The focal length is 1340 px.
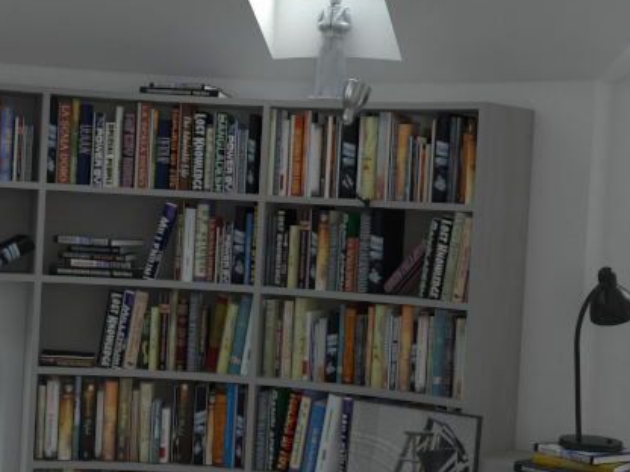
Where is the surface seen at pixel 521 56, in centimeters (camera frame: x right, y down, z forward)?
(81, -70, 527)

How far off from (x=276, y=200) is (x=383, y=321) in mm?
667

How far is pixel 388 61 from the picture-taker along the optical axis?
561 centimetres

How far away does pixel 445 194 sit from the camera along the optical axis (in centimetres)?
527

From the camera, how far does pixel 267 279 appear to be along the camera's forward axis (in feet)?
18.4

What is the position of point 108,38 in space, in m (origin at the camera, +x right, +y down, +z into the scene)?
(-0.88, -0.84, 5.70)

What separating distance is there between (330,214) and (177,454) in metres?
1.21

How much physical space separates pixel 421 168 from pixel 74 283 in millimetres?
1633

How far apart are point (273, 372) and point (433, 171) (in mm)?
1094

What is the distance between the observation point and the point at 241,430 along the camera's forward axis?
562 centimetres

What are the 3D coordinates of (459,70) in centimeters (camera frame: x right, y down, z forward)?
(59, -68, 551)

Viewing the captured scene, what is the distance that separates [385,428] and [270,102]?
141cm

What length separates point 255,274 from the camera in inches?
219

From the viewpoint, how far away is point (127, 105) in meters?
5.87

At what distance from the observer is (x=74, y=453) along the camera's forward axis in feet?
18.3

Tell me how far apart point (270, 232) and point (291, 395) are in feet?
2.24

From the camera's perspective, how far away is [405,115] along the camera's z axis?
552 cm

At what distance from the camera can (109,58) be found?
5.81 meters
